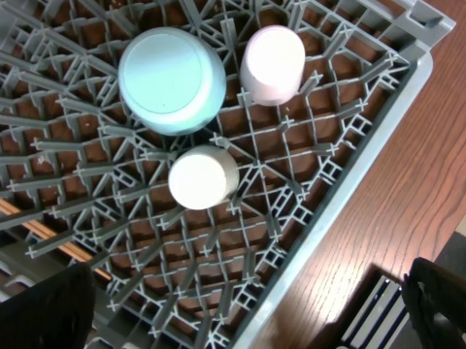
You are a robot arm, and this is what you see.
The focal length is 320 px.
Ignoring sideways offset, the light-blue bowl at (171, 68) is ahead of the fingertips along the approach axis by 26 cm.
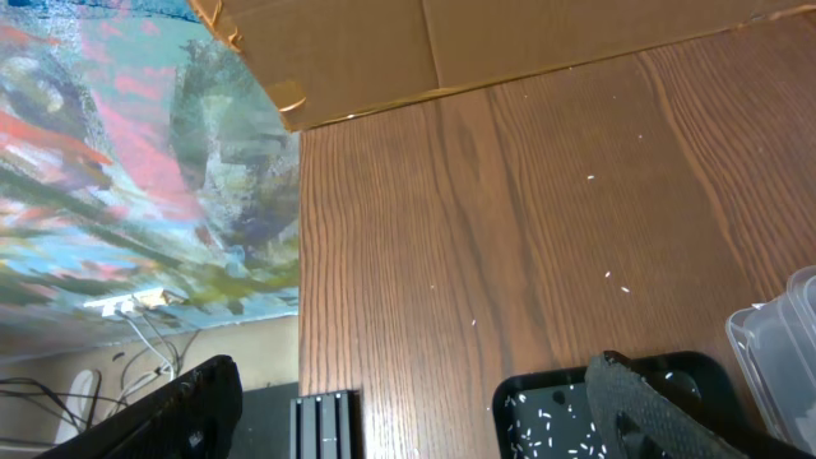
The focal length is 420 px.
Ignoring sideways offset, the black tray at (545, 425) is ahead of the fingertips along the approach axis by 18 cm.
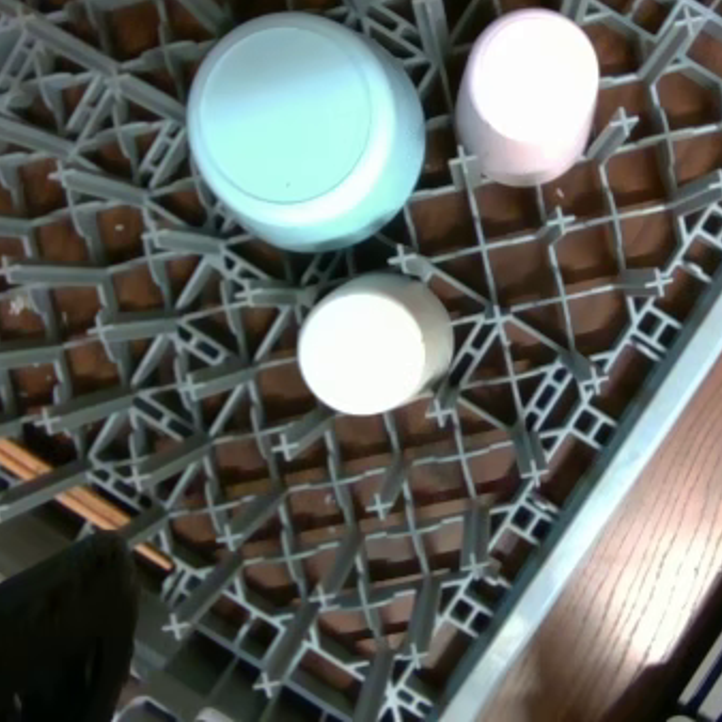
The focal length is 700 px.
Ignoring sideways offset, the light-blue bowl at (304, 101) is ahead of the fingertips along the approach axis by 26 cm.
